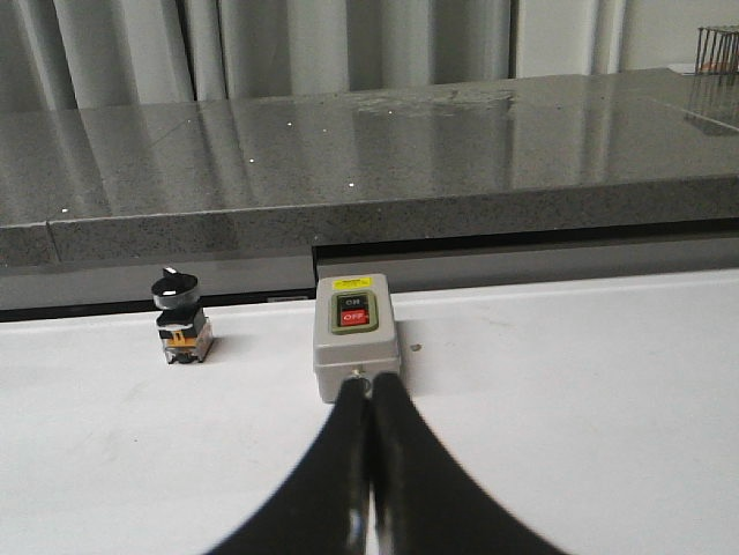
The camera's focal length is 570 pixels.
**Question:** Hey, which is nearer the camera, the spot at (239, 252) or the spot at (244, 23)?
**Answer:** spot at (239, 252)

**Question:** Hey, which is nearer the camera, the spot at (327, 39) or the spot at (313, 386)?
**Answer:** spot at (313, 386)

**Question:** Hey, which is nearer the camera, the spot at (695, 324) or the spot at (501, 482)?
**Answer:** spot at (501, 482)

**Question:** Can you tell how far the spot at (693, 304) is from the camera in m? Just the number.
**Answer:** 0.488

**Question:** From the spot at (501, 482), how far is the spot at (313, 386) in m? Just the number.
**Answer:** 0.153

